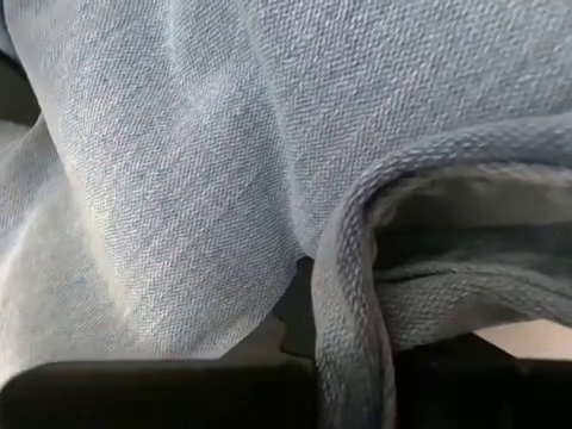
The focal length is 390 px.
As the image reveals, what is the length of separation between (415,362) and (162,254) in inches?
2.91

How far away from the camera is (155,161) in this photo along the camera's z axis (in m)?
0.11

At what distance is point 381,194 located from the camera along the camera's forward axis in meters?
0.08

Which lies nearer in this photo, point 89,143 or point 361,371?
point 361,371

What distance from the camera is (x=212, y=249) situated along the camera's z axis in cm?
10.8

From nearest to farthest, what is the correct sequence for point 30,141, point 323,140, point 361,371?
point 361,371
point 323,140
point 30,141

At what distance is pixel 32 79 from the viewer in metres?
0.13

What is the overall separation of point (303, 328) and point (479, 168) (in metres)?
0.05

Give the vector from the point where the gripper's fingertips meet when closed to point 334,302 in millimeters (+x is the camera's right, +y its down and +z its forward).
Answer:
(-8, -3, -36)

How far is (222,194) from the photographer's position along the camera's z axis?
0.350ft

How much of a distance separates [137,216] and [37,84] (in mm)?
59

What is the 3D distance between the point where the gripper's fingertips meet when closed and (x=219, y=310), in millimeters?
37

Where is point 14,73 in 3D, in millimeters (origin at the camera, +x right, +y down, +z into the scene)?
(-99, -52, 146)

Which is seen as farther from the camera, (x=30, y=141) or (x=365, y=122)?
(x=30, y=141)

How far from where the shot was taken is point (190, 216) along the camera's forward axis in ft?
0.35

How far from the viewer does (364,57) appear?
3.38 inches

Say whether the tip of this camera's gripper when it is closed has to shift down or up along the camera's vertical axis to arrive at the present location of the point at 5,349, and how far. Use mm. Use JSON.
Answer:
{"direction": "down", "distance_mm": 28}

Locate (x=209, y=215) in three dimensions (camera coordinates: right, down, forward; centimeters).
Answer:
(-2.1, 0.0, 10.7)

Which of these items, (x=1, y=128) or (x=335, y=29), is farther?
(x=1, y=128)

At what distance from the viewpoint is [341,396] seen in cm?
6.5

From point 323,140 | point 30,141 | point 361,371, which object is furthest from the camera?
point 30,141

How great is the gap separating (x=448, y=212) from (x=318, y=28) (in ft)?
0.17

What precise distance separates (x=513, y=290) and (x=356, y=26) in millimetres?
66

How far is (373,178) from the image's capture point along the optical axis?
7.6 centimetres

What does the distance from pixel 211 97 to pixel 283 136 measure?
2.5cm

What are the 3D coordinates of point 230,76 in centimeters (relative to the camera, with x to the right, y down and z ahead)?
(-1.5, -3.7, 10.6)

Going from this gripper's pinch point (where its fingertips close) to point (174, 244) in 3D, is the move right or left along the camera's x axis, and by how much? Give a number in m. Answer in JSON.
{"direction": "left", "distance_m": 0.048}
